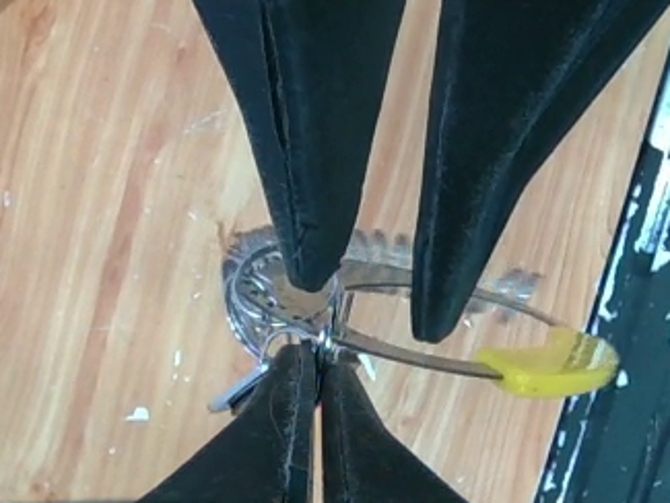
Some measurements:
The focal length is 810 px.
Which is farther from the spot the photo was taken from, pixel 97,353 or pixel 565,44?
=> pixel 97,353
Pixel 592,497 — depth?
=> 40.5 centimeters
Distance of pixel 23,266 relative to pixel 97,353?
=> 7.4 centimeters
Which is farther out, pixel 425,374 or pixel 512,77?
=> pixel 425,374
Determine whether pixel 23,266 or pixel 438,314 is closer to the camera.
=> pixel 438,314
